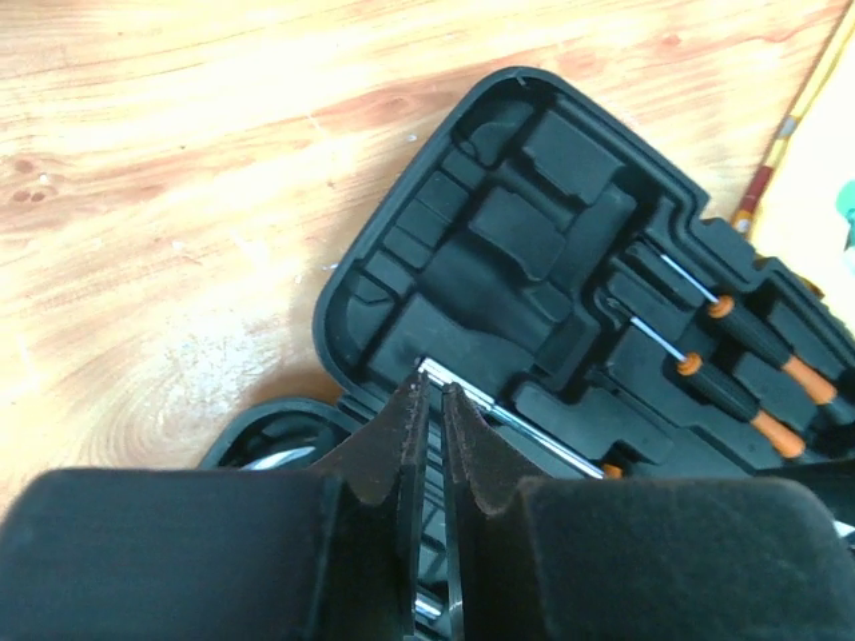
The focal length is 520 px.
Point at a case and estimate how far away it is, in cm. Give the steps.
Location: (505, 261)
Endpoints: (554, 437), (593, 104)
Span in the image = sqrt((593 - 554)^2 + (437 - 104)^2) = 335 px
True span ≈ 13.4 cm
Distance = focal length * true span / span in the image = 520 * 13.4 / 335 = 20.8 cm
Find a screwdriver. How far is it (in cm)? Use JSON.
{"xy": [704, 377], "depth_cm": 22.9}
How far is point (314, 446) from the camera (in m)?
0.196
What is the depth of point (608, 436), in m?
0.224
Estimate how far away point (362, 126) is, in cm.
21.4
